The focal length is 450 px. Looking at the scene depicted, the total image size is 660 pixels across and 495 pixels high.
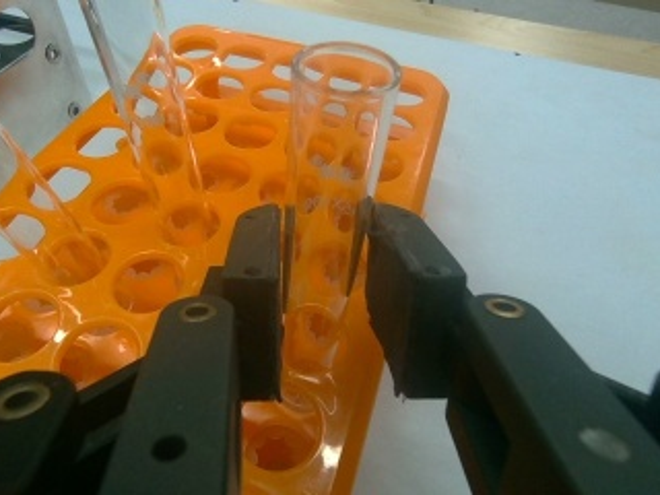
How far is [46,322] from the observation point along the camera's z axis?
0.105m

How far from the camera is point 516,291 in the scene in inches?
7.27

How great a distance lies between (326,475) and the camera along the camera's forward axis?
0.297ft

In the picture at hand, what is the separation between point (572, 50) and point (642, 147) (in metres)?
0.141

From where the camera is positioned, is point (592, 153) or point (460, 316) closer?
point (460, 316)

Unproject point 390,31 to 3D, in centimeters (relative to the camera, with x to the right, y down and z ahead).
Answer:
(4.1, -14.7, 30.9)

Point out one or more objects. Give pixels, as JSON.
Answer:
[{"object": "clear glass test tube", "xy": [341, 133]}]

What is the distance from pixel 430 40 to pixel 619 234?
0.576 feet

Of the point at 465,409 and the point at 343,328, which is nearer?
the point at 465,409

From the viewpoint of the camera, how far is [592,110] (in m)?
0.267

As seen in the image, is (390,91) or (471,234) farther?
(471,234)

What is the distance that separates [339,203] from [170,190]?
7.2 cm

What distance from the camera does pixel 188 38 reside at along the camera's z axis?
19.2 centimetres

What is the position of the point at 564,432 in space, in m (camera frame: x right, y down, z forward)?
(0.026, 0.021, 0.052)

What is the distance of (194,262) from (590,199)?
0.191 meters

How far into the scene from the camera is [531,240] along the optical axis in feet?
0.665

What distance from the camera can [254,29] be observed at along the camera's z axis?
299mm

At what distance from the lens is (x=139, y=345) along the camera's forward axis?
10.3 centimetres
